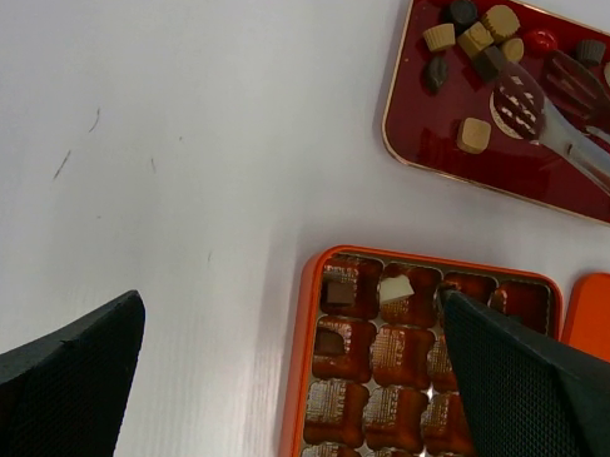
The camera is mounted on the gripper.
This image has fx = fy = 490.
<question>If the right half of the photo were blacked out, could you still see the part of the red tray at (x=421, y=122)?</question>
<answer>no</answer>
<question>With the gripper at the image centre, which of its sides is more likely to bump the red tray at (x=421, y=122), left or right?</question>
<answer>right</answer>
<question>Were the dark chocolate at (x=435, y=74) moved across to the gripper's other side, would it appear left of the gripper in the image?</question>
<answer>yes</answer>
